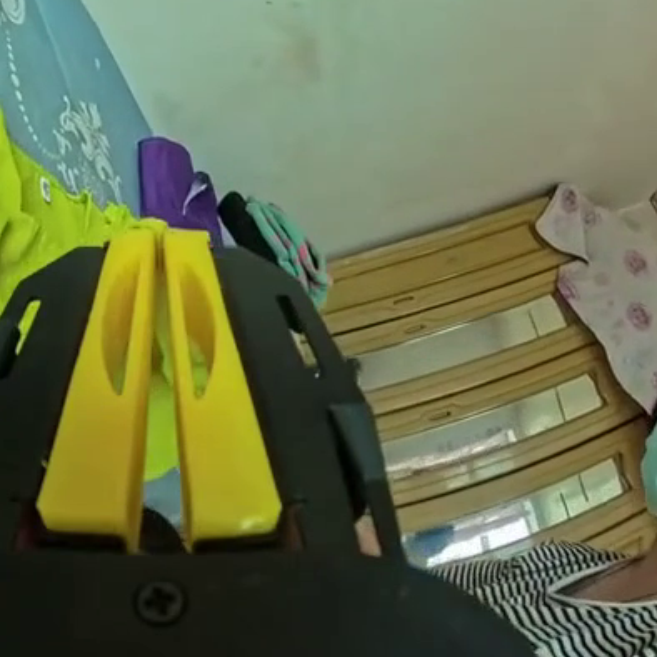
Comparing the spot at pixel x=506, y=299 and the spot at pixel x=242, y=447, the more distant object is the spot at pixel x=506, y=299.
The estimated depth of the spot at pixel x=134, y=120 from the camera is 3.4 ft.
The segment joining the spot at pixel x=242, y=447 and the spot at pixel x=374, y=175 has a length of 6.3 ft.
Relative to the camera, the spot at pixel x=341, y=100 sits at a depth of 4.7 ft.
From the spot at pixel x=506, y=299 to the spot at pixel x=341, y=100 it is 4.2 ft.
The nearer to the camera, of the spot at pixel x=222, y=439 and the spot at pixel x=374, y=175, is the spot at pixel x=222, y=439.
